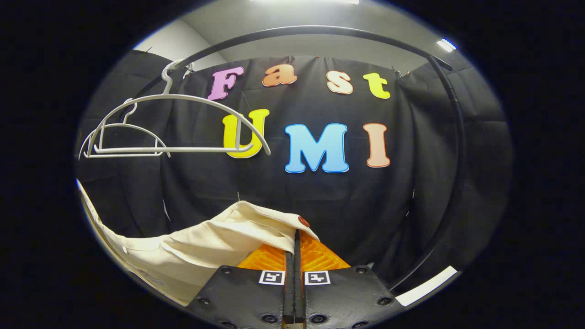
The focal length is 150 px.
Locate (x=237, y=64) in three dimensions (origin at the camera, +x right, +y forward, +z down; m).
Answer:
(-0.402, 0.730, -0.847)

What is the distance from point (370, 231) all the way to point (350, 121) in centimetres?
79.6

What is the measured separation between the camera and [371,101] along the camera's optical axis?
74.5 cm

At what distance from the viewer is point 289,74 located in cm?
73.2

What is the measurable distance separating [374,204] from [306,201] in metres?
0.420

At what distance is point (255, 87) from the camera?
2.428 ft

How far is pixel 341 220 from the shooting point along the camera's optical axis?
0.762m

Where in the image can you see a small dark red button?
(303, 221)

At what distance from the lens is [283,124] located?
2.432 feet

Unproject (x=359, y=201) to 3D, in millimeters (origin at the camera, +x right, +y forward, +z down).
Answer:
(380, 758, 217)

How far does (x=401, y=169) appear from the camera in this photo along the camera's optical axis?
0.730 metres

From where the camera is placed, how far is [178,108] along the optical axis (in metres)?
0.690

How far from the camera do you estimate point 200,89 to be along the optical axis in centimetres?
73.2

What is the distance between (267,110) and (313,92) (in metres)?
0.297

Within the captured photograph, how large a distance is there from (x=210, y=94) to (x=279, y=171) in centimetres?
74.7
